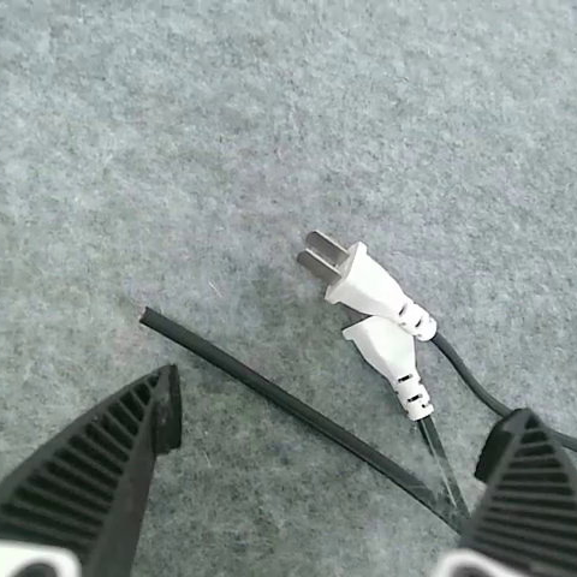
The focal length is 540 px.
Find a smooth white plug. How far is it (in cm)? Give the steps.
Location: (386, 345)
Edge pixels: (364, 319), (430, 401)
Size in the image = sqrt((430 - 364)^2 + (401 - 319)^2) = 105 px
Physical size: about 3.4 cm
Depth = focal length * physical size / size in the image = 540 * 3.4 / 105 = 17.5 cm
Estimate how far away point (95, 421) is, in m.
0.10
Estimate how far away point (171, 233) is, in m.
0.17
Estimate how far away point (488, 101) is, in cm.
24.7
